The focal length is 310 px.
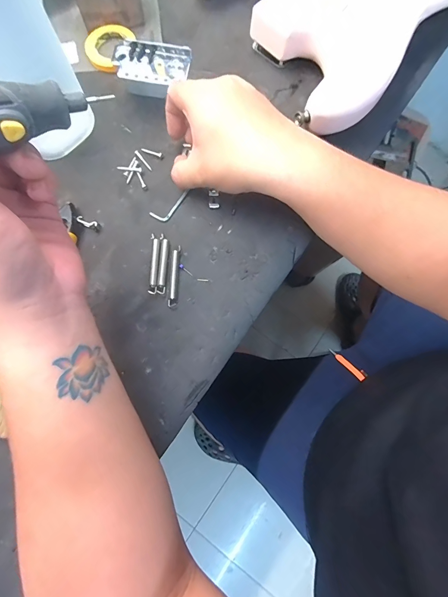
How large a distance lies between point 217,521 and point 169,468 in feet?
0.699

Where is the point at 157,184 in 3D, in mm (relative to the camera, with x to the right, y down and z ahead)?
(-73, -124, 339)

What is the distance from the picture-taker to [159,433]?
0.930 feet

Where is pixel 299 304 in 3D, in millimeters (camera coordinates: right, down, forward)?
(259, 21, 1069)

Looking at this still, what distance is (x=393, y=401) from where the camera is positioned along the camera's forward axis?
13.43 inches

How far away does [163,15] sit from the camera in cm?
39.2

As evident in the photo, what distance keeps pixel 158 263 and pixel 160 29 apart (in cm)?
30.5

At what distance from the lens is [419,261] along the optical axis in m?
0.288

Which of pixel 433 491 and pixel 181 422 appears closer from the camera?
pixel 433 491

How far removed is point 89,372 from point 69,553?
0.104 metres

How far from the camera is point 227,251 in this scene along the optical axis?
0.327 metres

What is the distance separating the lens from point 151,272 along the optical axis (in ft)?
1.017

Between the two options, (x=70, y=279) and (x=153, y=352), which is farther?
(x=153, y=352)

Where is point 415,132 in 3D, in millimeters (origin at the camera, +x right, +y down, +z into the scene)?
(476, -411, 788)

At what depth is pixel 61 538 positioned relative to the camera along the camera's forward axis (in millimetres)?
181

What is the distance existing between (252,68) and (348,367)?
1.412ft

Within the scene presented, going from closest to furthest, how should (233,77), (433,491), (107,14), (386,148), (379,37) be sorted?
(433,491)
(233,77)
(379,37)
(107,14)
(386,148)

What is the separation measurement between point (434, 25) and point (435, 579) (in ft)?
1.723

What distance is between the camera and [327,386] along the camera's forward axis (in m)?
0.483

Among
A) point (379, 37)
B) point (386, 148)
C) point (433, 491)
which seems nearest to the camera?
point (433, 491)

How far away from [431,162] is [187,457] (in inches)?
55.91

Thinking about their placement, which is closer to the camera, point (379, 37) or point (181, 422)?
point (181, 422)

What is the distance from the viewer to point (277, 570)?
91.1 cm
